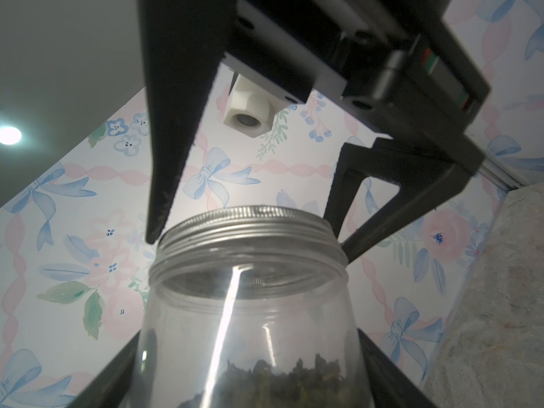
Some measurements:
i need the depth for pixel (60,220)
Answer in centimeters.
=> Close to 48.0 cm.
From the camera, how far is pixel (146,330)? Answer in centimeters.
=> The camera is 6.5 cm from pixel (146,330).
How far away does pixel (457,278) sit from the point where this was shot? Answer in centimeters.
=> 59.3 cm from the camera.
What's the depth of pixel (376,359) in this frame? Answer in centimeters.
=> Its depth is about 7.8 cm.
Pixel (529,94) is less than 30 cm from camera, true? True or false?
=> false
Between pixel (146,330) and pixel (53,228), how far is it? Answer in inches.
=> ~23.8 in
